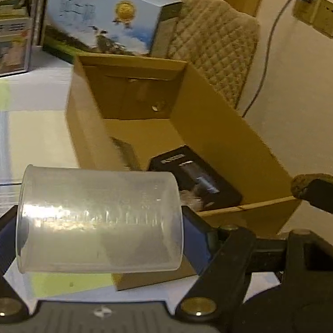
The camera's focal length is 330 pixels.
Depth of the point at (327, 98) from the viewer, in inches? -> Approximately 32.8 inches
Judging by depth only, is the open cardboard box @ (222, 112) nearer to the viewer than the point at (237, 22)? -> Yes
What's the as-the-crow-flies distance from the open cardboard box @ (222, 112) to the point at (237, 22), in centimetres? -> Approximately 54.8 centimetres
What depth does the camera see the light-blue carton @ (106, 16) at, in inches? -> Approximately 24.6 inches
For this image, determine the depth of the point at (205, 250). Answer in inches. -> Approximately 4.4 inches
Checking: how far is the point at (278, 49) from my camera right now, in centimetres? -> Approximately 94.9 centimetres
